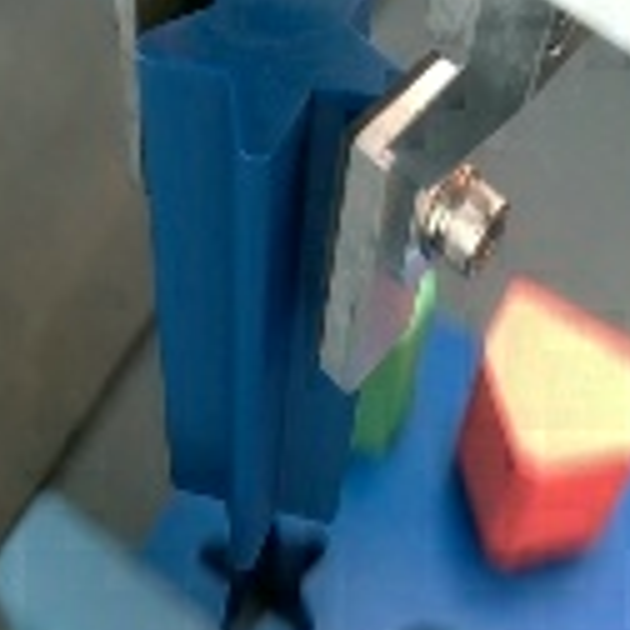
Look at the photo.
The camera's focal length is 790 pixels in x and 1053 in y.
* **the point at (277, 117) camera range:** 12.1 centimeters
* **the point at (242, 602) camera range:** 28.4 centimeters
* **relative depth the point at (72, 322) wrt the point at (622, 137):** -13.4 centimeters
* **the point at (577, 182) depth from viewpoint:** 46.6 centimeters
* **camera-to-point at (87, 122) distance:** 36.8 centimeters
